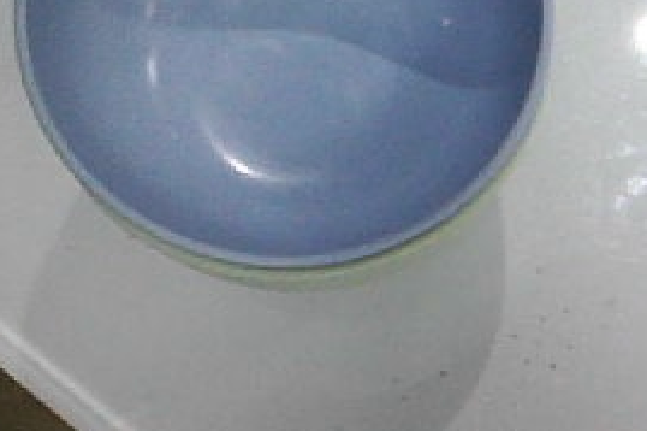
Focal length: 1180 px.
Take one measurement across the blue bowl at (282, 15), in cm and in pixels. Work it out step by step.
True size ≈ 13.3 cm
Edge pixels: (18, 18), (544, 18)
Size in pixels = 544 − 18 = 526 px
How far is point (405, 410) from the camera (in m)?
0.34
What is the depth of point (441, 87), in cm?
35.1
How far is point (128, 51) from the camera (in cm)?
33.6
